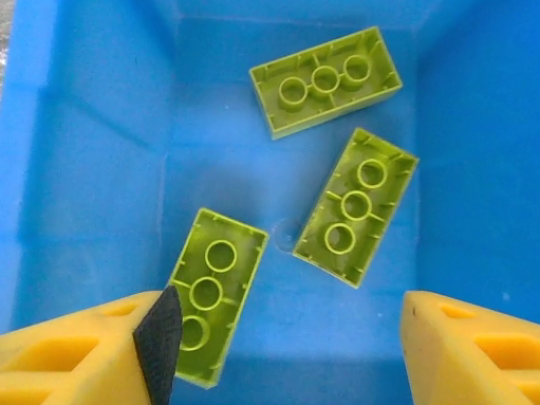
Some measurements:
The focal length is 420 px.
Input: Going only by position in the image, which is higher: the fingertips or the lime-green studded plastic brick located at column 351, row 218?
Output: The lime-green studded plastic brick located at column 351, row 218.
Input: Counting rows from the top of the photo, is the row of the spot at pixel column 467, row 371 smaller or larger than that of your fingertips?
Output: Larger.
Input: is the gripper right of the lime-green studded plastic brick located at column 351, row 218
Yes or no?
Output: No.
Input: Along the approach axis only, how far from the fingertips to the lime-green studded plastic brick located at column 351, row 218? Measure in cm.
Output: Roughly 8.9 centimetres.
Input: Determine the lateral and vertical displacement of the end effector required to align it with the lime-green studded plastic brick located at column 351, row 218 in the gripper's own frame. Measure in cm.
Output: 2.9 centimetres right / 3.3 centimetres down.
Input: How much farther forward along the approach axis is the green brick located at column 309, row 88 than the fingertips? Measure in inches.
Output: About 4.5 inches.
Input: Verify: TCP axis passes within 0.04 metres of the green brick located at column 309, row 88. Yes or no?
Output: Yes.
